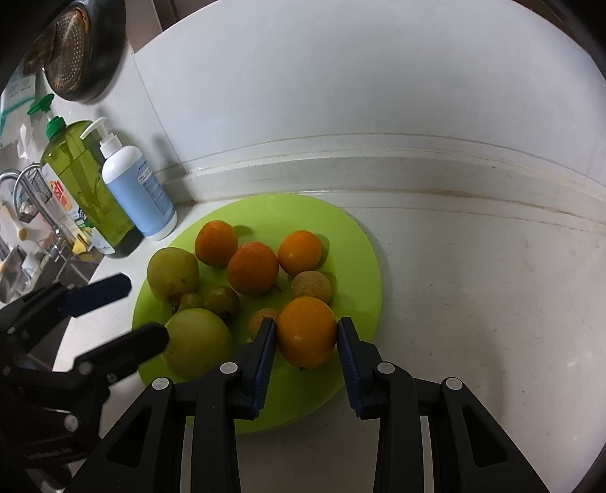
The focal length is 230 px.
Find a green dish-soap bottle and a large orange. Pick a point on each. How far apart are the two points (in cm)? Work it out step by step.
Green dish-soap bottle: at (108, 225), depth ≈ 23.3 cm
Large orange: at (253, 266), depth ≈ 15.9 cm
Offset across the image ≈ 24.1 cm
Depth offset = 23.3 - 15.9 = 7.4 cm
Distance = sqrt(offset across the image^2 + depth offset^2) = sqrt(24.1^2 + 7.4^2) = 25.2 cm
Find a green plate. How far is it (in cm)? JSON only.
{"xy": [261, 218], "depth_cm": 22.9}
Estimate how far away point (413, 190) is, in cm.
22.8
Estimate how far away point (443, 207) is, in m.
0.21
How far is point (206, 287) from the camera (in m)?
0.20
